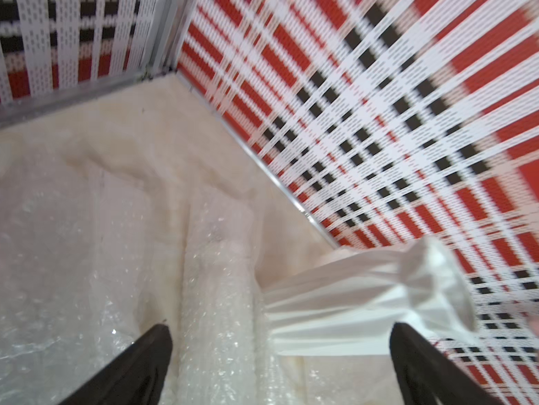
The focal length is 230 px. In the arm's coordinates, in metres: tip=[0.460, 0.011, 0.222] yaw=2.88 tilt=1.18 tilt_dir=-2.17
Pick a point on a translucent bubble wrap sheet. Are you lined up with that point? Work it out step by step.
Translucent bubble wrap sheet: at (40, 319)
Spot straight below the gripper: (149, 356)
Offset right in the picture ≈ -0.086 m
Offset up in the picture ≈ 0.013 m
Picture right, in the arm's axes = (cos(yaw), sin(yaw)) = (cos(2.88), sin(2.88)) = (-0.966, 0.259)
Picture up, in the arm's axes = (-sin(yaw), cos(yaw)) = (-0.259, -0.966)
Move = offset right × picture right + offset up × picture up = -0.086 × (-0.966, 0.259) + 0.013 × (-0.259, -0.966) = (0.080, -0.035) m
Target = tip + move = (0.460, 0.011) + (0.080, -0.035) = (0.540, -0.024) m
Length of the move = √(0.080² + (-0.035)²) = 0.087 m
Lined up (within 0.02 m)? 0.087 ≥ 0.02, so no
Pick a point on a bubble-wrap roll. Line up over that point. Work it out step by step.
Bubble-wrap roll: at (217, 378)
Spot straight below the gripper: (149, 356)
Offset right in the picture ≈ 0.048 m
Offset up in the picture ≈ -0.017 m
Picture right, in the arm's axes = (cos(yaw), sin(yaw)) = (cos(2.88), sin(2.88)) = (-0.966, 0.259)
Picture up, in the arm's axes = (-sin(yaw), cos(yaw)) = (-0.259, -0.966)
Move = offset right × picture right + offset up × picture up = 0.048 × (-0.966, 0.259) + (-0.017) × (-0.259, -0.966) = (-0.042, 0.029) m
Target = tip + move = (0.460, 0.011) + (-0.042, 0.029) = (0.418, 0.040) m
Length of the move = √((-0.042)² + 0.029²) = 0.051 m
Already lined up (within 0.02 m)? 0.051 ≥ 0.02, so no
